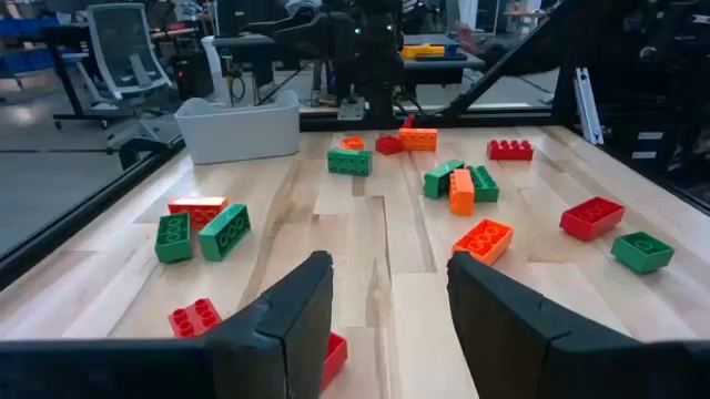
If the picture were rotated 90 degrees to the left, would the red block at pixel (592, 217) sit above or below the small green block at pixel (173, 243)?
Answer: above
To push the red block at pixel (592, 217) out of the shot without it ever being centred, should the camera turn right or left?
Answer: left
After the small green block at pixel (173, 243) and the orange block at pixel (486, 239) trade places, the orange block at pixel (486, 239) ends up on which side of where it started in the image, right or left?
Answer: left
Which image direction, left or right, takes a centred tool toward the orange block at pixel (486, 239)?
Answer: right
